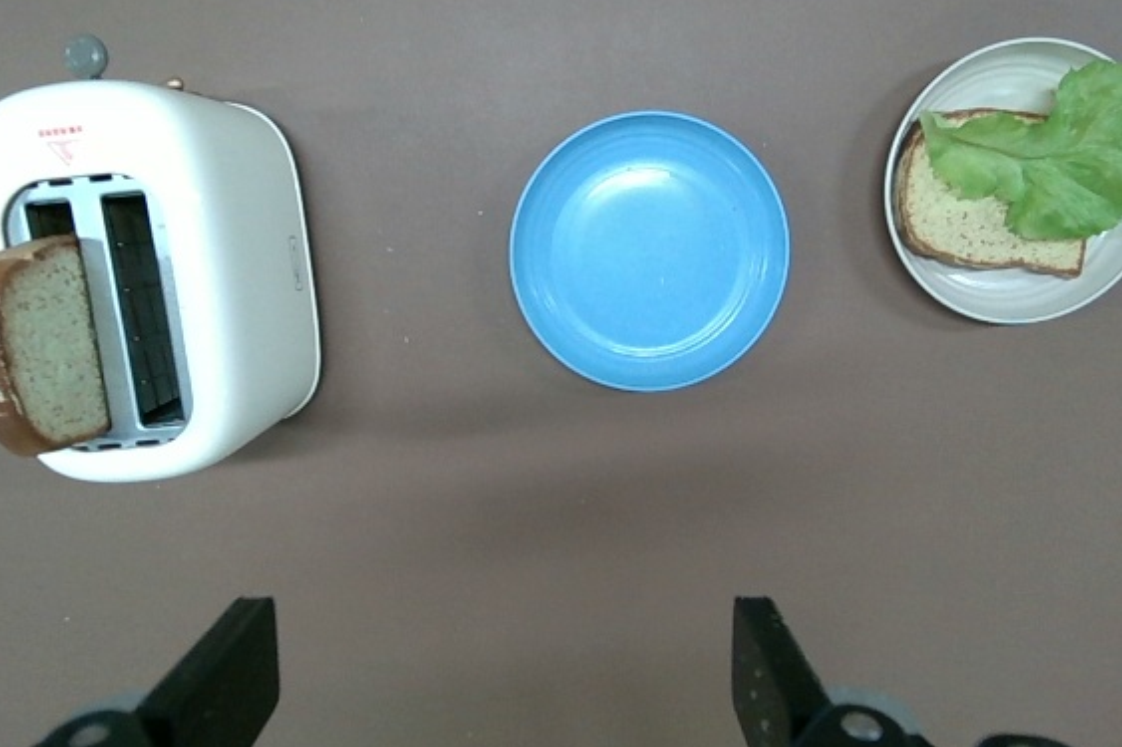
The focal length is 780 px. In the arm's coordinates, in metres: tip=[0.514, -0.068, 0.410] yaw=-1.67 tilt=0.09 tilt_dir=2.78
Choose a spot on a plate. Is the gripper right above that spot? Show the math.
Plate: pixel (650, 234)
Where the gripper would land: (555, 308)
Offset right in the image ≈ 0.070 m
Offset up in the image ≈ 0.052 m
Image right, in the arm's axes = (cos(yaw), sin(yaw)) = (cos(-1.67), sin(-1.67)) = (-0.099, -0.995)
Image up, in the arm's axes = (-sin(yaw), cos(yaw)) = (0.995, -0.099)
Move = offset right × image right + offset up × image up = 0.070 × (-0.099, -0.995) + 0.052 × (0.995, -0.099) = (0.045, -0.075) m
Goal = tip + move = (0.514, -0.068) + (0.045, -0.075) = (0.559, -0.143) m
Distance to move = √(0.045² + (-0.075)²) = 0.087 m
Lined up (within 0.02 m)? 0.087 ≥ 0.02, so no
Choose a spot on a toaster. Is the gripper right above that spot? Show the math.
Toaster: pixel (176, 188)
Where the gripper would land: (555, 308)
Offset right in the image ≈ -0.198 m
Offset up in the image ≈ 0.091 m
Image right, in the arm's axes = (cos(yaw), sin(yaw)) = (cos(-1.67), sin(-1.67)) = (-0.099, -0.995)
Image up, in the arm's axes = (-sin(yaw), cos(yaw)) = (0.995, -0.099)
Move = offset right × image right + offset up × image up = -0.198 × (-0.099, -0.995) + 0.091 × (0.995, -0.099) = (0.110, 0.188) m
Goal = tip + move = (0.514, -0.068) + (0.110, 0.188) = (0.624, 0.120) m
Distance to move = √(0.110² + 0.188²) = 0.218 m
Lined up (within 0.02 m)? 0.218 ≥ 0.02, so no
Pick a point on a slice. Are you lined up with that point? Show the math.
Slice: pixel (24, 321)
Where the gripper would land: (555, 308)
Offset right in the image ≈ -0.251 m
Offset up in the image ≈ 0.028 m
Image right, in the arm's axes = (cos(yaw), sin(yaw)) = (cos(-1.67), sin(-1.67)) = (-0.099, -0.995)
Image up, in the arm's axes = (-sin(yaw), cos(yaw)) = (0.995, -0.099)
Move = offset right × image right + offset up × image up = -0.251 × (-0.099, -0.995) + 0.028 × (0.995, -0.099) = (0.053, 0.247) m
Goal = tip + move = (0.514, -0.068) + (0.053, 0.247) = (0.567, 0.179) m
Distance to move = √(0.053² + 0.247²) = 0.253 m
Lined up (within 0.02 m)? 0.253 ≥ 0.02, so no
